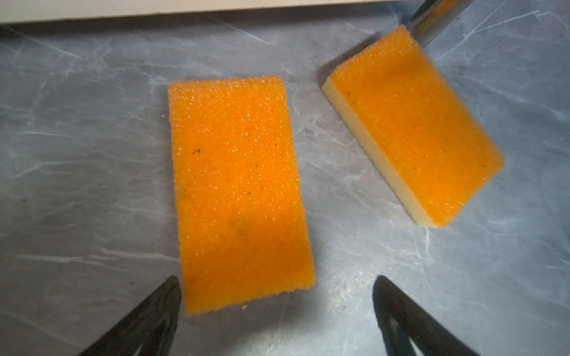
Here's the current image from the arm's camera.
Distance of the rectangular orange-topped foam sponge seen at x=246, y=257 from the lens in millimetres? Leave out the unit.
104
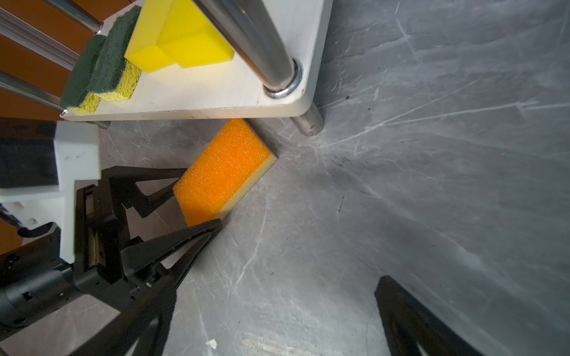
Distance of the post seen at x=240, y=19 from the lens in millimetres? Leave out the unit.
96
